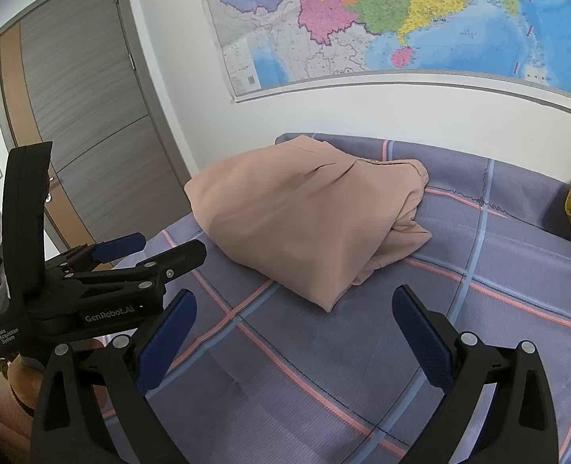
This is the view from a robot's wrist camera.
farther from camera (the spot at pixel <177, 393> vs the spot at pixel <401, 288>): spot at pixel <177, 393>
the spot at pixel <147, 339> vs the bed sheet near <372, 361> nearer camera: spot at pixel <147, 339>
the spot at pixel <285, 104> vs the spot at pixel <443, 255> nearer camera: spot at pixel <443, 255>
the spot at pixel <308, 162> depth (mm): 335
